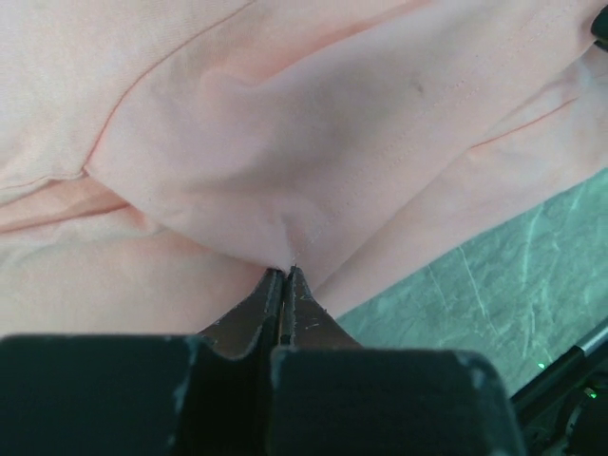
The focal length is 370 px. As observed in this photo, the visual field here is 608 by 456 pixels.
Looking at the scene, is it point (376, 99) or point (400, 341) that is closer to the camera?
point (376, 99)

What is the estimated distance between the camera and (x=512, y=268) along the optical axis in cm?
23.0

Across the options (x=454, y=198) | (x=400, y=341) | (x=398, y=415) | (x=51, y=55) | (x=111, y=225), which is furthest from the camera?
(x=400, y=341)

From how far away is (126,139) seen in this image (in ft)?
0.409

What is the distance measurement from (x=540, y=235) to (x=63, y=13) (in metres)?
0.263

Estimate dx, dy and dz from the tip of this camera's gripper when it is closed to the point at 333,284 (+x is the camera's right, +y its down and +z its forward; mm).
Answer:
(21, 8, 30)

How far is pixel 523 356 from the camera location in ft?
0.837

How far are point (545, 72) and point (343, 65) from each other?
10.3 centimetres

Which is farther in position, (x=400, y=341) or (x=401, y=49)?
(x=400, y=341)

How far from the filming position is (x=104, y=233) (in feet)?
0.441

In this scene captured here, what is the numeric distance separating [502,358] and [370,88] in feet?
0.664

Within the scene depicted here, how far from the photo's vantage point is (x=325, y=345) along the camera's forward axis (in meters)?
0.076

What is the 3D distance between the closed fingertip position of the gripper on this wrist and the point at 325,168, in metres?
0.047

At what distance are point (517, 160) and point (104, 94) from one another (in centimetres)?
19.4

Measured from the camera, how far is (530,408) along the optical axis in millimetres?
267

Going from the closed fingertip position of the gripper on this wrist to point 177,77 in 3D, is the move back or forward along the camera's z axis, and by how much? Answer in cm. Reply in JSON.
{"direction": "back", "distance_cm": 2.3}

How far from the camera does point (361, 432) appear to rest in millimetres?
29

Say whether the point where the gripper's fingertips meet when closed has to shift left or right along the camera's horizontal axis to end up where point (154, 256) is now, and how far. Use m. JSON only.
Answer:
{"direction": "left", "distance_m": 0.052}

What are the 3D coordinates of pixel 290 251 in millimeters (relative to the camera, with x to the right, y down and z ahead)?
(-5, 9, 158)

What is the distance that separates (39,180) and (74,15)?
53mm

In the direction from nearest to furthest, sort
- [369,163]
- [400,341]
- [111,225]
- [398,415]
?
[398,415], [111,225], [369,163], [400,341]

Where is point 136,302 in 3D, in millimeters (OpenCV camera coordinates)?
(-67, 29, 148)

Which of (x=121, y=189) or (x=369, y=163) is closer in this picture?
(x=121, y=189)

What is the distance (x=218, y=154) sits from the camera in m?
0.135

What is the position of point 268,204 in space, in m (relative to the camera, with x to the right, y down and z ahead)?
(-0.014, -0.010, 0.151)

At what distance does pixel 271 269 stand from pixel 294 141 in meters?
0.051

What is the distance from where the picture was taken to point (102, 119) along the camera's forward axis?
12.2cm
